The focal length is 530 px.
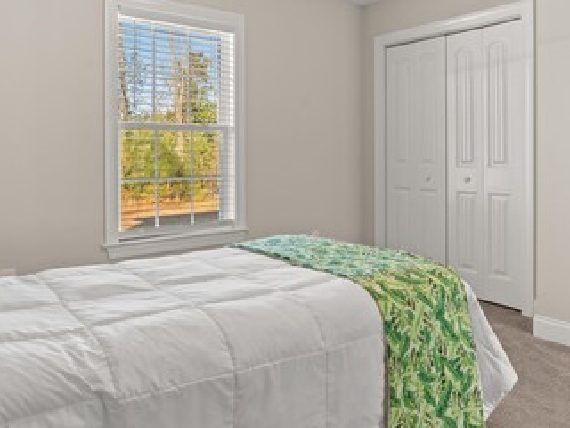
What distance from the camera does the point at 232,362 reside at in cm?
144

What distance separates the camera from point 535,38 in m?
3.54

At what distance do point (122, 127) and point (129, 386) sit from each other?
2597 millimetres

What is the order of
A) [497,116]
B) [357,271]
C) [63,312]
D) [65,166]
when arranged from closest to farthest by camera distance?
[63,312], [357,271], [65,166], [497,116]

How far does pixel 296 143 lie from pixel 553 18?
2.11 meters

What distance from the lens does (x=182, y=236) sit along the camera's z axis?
3847mm

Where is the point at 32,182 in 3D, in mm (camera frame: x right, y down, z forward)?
(-1525, -199, 3178)

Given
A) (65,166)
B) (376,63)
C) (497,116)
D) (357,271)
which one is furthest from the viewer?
(376,63)

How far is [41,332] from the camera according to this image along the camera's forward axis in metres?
1.39

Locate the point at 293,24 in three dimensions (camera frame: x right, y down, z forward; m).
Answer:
(0.07, -1.62, 4.35)

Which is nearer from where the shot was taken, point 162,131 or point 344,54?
point 162,131

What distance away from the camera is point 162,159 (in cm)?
380

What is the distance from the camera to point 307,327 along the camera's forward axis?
161 centimetres

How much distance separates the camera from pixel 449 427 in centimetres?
191

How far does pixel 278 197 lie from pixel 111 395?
10.6 ft

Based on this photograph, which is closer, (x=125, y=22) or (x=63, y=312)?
(x=63, y=312)

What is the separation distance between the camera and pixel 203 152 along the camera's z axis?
13.1 feet

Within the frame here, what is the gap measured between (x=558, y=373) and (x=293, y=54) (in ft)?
9.71

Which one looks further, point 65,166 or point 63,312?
point 65,166

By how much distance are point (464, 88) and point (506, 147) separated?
59 centimetres

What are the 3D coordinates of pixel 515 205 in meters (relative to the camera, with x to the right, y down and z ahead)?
(1.68, -0.08, 3.89)

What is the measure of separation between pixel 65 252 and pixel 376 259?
2.10m

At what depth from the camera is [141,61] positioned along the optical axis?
3595mm
